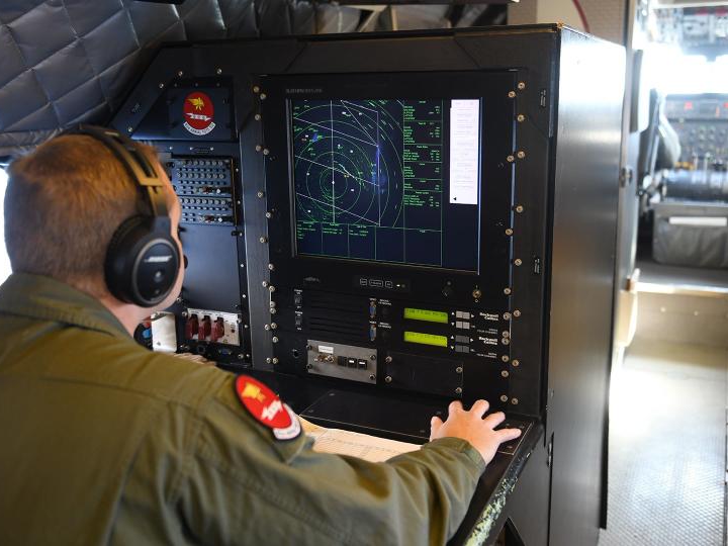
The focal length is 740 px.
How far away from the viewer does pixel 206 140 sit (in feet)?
6.90

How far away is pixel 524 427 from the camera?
1.76 metres

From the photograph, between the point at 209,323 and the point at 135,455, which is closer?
the point at 135,455

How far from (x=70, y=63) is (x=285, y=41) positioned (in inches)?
22.2

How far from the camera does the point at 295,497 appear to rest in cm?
102

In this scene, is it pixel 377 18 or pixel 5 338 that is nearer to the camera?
pixel 5 338

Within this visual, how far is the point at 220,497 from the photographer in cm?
96

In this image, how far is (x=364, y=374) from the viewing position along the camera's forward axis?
201 cm

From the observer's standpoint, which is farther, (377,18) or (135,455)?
(377,18)

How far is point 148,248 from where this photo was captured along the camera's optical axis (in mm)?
1101

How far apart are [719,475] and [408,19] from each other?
2490 millimetres

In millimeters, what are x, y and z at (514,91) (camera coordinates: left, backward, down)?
(-339, -1672, -410)

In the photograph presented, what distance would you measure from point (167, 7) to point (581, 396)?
5.43 feet

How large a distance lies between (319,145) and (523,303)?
660 mm

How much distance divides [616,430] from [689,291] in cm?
157

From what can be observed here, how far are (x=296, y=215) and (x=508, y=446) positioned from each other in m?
0.82

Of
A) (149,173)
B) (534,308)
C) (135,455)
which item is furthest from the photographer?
(534,308)

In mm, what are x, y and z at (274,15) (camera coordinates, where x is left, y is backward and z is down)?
(295, -2458, -850)

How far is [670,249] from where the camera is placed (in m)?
5.85

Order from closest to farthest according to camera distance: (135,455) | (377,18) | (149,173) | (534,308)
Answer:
(135,455) < (149,173) < (534,308) < (377,18)

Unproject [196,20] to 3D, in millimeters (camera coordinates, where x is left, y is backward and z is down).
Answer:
(499, -2223, -752)

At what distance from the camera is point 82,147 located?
3.61ft

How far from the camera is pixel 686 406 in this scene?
4.18m
